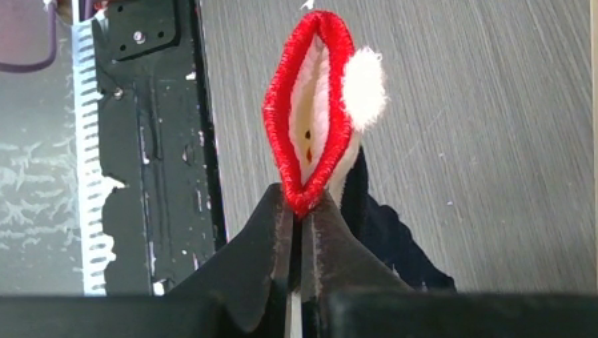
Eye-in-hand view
What's the range from the camera to point x=159, y=109?
A) 35.2 in
B) 19.6 in
B
Need depth of point x=128, y=278 from the camera.
A) 9.3 in
B) 18.9 in
B
what is distance of point x=590, y=152 to the camera
A) 14.7 in
B) 26.3 in
A
Now find how far point x=329, y=143 is from point x=590, y=152.
A) 5.5 in
B) 11.7 in
C) 8.0 in
B
Let me know the depth of point x=317, y=216.
A) 2.2 in
B) 9.7 in
C) 1.1 in
D) 4.7 in
D
Find the depth of point x=545, y=272.
A) 7.4 in
B) 14.7 in
B
Checking: how far is point x=128, y=278 from point x=159, y=109?
A) 1.6 in
B) 3.0 in
C) 5.6 in
C
i need the depth for point x=329, y=143
A) 2.7 in
B) 5.5 in
B
